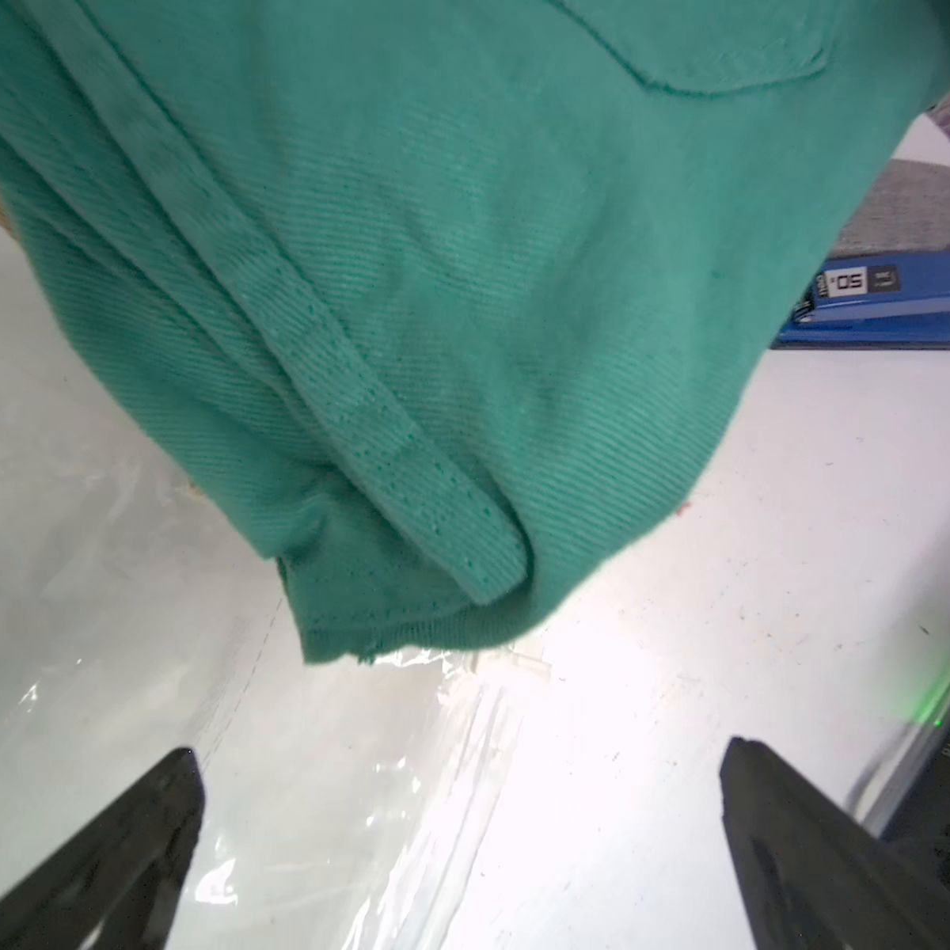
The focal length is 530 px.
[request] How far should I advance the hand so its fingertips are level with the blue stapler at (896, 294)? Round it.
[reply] 8 inches.
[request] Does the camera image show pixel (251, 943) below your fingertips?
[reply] Yes.
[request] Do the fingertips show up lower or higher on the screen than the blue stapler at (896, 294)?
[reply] Lower.
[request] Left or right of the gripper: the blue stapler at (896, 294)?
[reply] Right.
